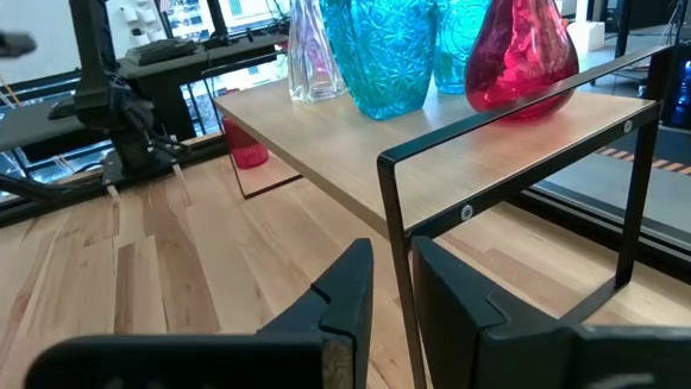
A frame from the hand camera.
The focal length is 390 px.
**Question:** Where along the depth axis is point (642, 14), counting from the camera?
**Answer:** Depth: 3141 mm.

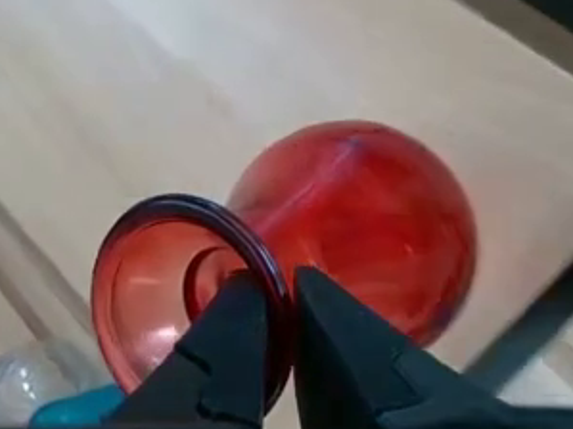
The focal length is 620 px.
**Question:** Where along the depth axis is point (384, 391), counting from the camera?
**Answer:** Depth: 66 mm.

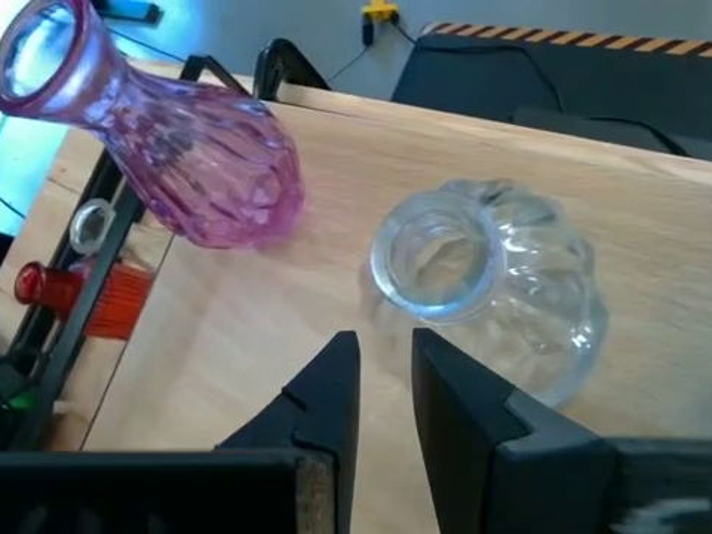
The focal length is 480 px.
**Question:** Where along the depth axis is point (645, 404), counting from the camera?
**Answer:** Depth: 144 mm.

